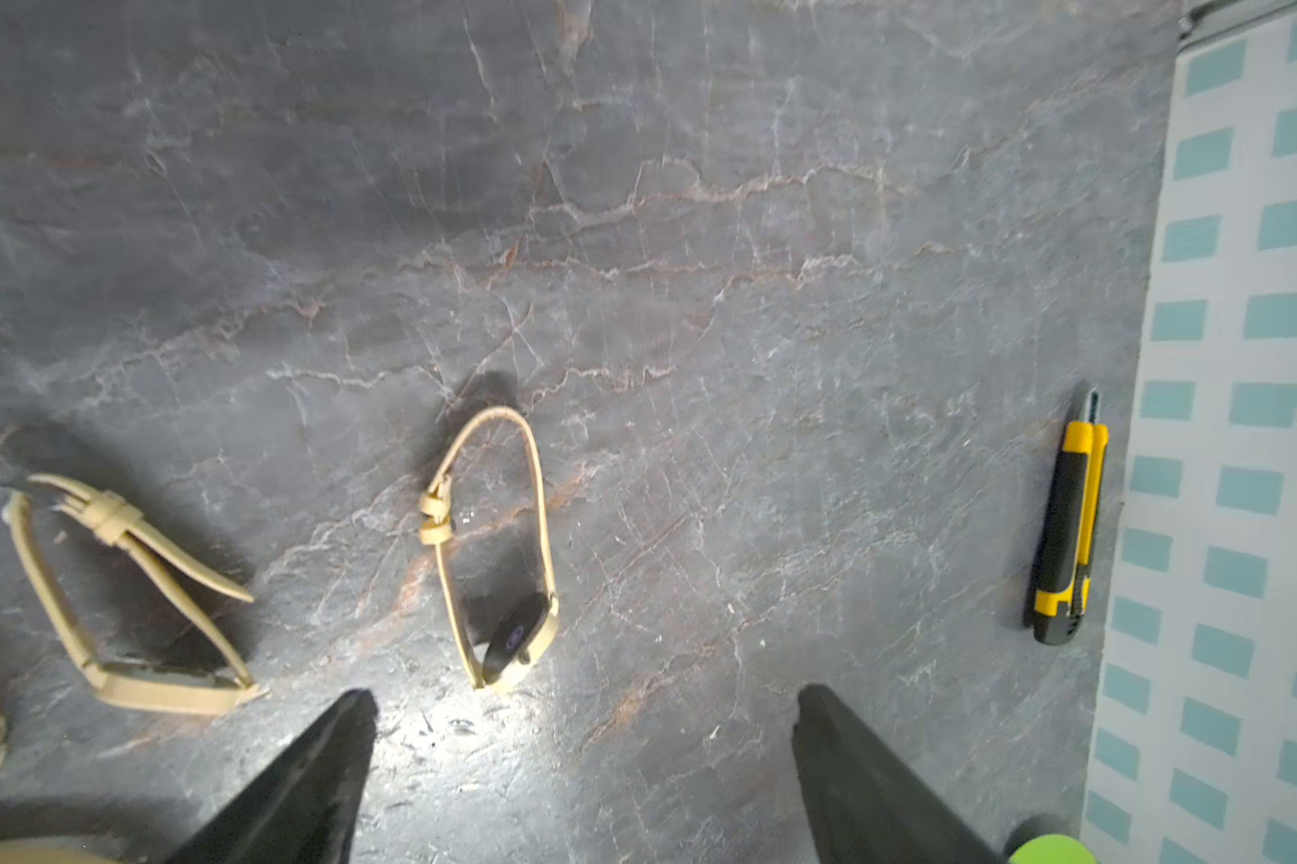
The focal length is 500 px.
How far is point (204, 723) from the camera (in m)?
0.166
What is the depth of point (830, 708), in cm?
8.5
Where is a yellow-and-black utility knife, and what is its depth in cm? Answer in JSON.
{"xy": [1070, 538], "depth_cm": 33.6}
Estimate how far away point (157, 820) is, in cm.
16.4
